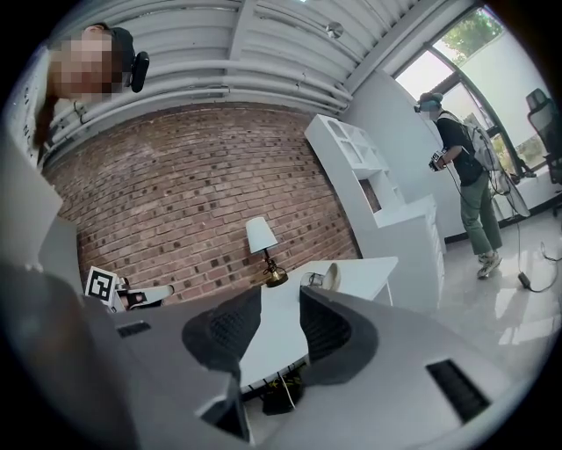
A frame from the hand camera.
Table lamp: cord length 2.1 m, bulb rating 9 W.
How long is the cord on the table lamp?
2.1 m
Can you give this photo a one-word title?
Workspace
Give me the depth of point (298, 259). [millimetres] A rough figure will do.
908 millimetres
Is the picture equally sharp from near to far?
No, the gripper parts close to the camera look blurry while the room behind them is clearer.
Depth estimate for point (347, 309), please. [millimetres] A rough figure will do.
64 millimetres
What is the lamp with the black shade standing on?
A white desk, but its shade is white.
